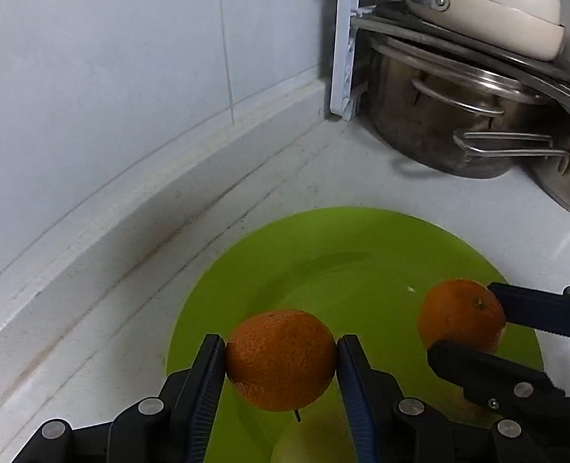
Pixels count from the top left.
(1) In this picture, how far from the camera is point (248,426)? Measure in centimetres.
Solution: 14.8 centimetres
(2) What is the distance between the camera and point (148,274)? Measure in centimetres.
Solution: 22.6 centimetres
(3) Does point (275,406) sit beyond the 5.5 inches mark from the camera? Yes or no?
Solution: No
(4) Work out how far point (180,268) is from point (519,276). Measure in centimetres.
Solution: 26.2 centimetres
